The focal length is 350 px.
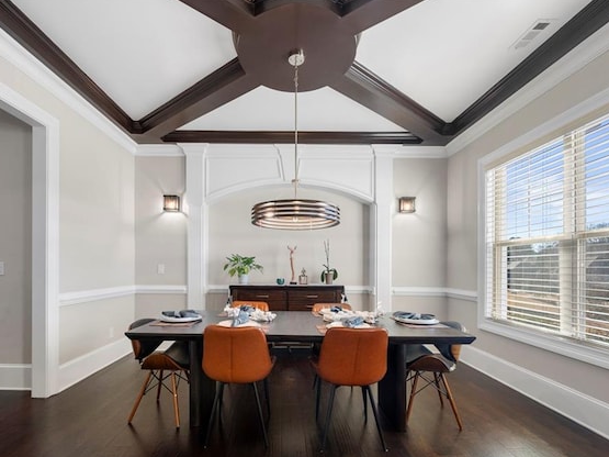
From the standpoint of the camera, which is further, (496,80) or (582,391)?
(496,80)

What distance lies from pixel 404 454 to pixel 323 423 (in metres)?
0.64

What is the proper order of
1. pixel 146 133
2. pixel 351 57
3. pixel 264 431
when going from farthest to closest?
1. pixel 146 133
2. pixel 351 57
3. pixel 264 431

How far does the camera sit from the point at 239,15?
2372mm

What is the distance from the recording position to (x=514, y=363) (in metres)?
3.42

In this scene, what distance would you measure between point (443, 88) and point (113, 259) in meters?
4.22

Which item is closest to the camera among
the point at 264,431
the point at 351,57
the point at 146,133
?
the point at 264,431

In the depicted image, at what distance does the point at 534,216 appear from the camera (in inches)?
131

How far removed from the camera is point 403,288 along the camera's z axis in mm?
4923

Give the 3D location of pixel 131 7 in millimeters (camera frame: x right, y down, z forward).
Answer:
(-1231, -1571, 2521)

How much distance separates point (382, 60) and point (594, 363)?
291 centimetres

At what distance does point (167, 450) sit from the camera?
2295mm

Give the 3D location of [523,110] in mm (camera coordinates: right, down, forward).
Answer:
(2105, -1132, 3374)

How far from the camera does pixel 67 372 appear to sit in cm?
339

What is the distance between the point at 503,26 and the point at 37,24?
3.50 meters

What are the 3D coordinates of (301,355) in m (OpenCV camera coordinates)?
(-0.04, 1.60, 4.48)

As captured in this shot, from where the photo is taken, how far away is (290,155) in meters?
4.90

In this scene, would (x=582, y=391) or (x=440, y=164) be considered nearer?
(x=582, y=391)

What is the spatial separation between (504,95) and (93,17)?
3597mm

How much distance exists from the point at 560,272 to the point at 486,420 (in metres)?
1.36

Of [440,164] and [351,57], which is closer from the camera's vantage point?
[351,57]

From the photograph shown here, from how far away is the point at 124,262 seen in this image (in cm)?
461

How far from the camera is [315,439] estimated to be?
7.95 feet
